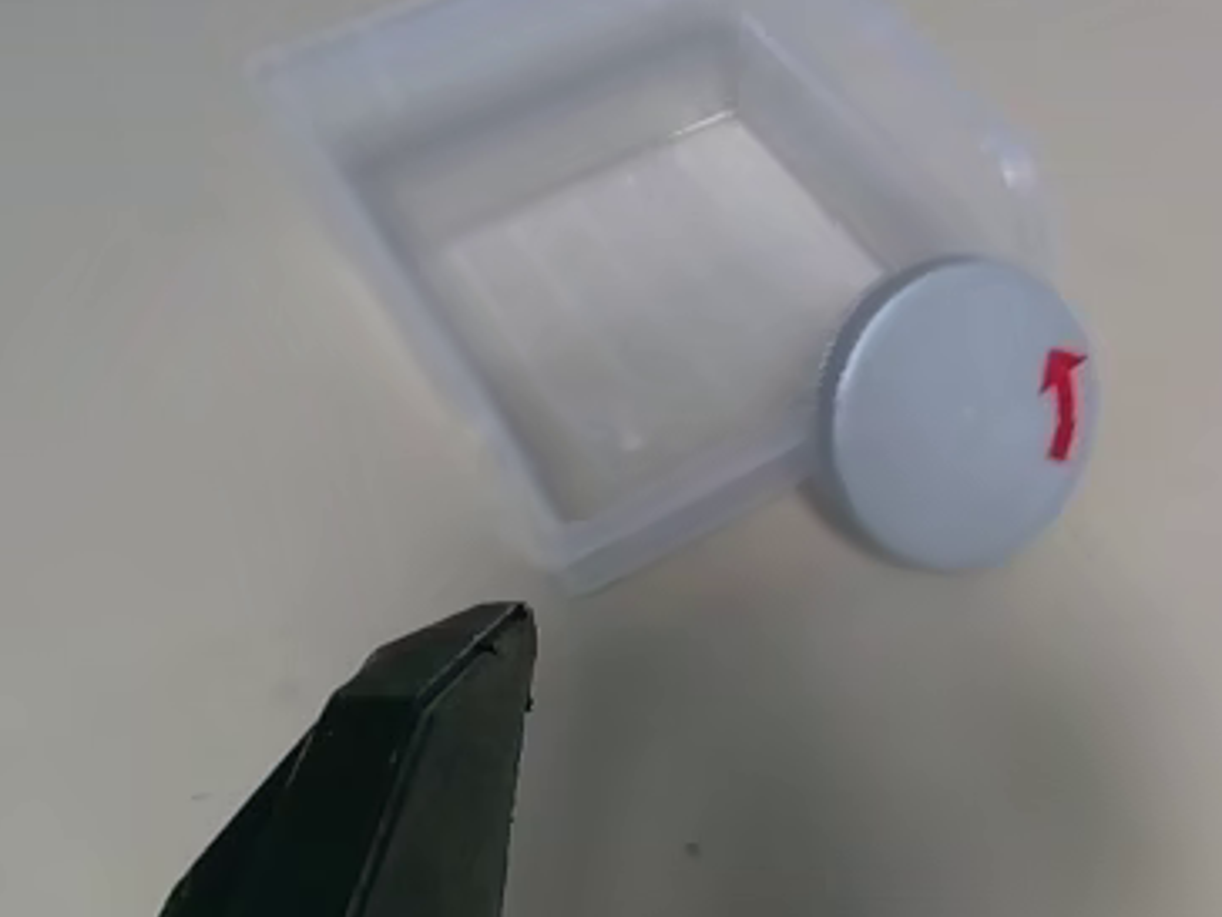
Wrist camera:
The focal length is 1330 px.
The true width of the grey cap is 4 cm.
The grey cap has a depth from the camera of 21 cm.
